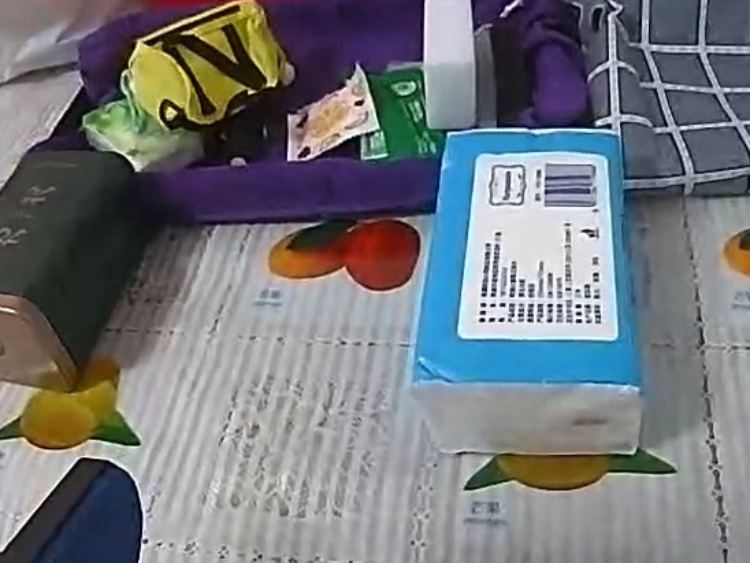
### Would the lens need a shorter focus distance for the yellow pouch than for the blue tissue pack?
No

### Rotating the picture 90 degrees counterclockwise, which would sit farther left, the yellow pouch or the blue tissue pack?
The yellow pouch

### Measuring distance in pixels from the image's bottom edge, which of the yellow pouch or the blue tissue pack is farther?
The yellow pouch

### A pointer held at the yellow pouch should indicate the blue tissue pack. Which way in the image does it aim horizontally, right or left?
Right

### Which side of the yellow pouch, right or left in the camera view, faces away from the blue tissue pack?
Left

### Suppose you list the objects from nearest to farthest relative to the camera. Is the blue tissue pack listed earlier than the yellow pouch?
Yes

